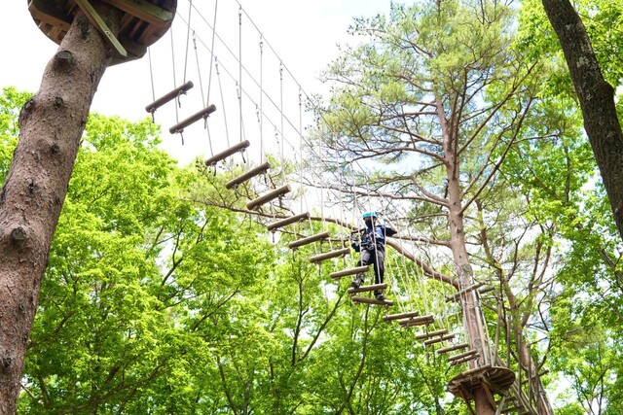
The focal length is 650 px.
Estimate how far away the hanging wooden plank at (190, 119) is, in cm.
519.1
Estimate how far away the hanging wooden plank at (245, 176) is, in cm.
538.5
